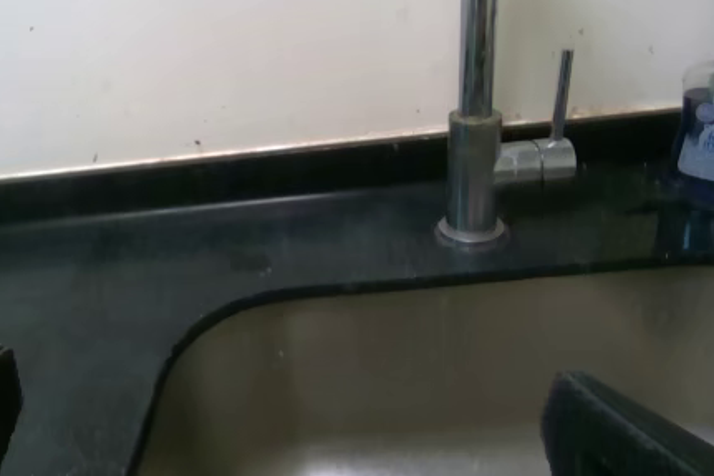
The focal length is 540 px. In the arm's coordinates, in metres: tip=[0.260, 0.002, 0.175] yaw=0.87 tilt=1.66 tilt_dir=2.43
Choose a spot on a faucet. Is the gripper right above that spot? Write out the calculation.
Faucet: at (487, 165)
Spot straight below the gripper: below the image
Offset right in the image ~ 0.106 m
Offset up in the image ~ 0.276 m
Image right, in the arm's axes = (cos(yaw), sin(yaw)) = (cos(0.87), sin(0.87)) = (0.645, 0.764)
Image up, in the arm's axes = (-sin(yaw), cos(yaw)) = (-0.764, 0.645)
Move = offset right * image right + offset up * image up = 0.106 * (0.645, 0.764) + 0.276 * (-0.764, 0.645) = (-0.142, 0.259) m
Goal = tip + move = (0.260, 0.002) + (-0.142, 0.259) = (0.118, 0.261) m
Length of the move = sqrt((-0.142)**2 + 0.259**2) = 0.295 m
Lined up (within 0.02 m)? 0.295 >= 0.02, so no
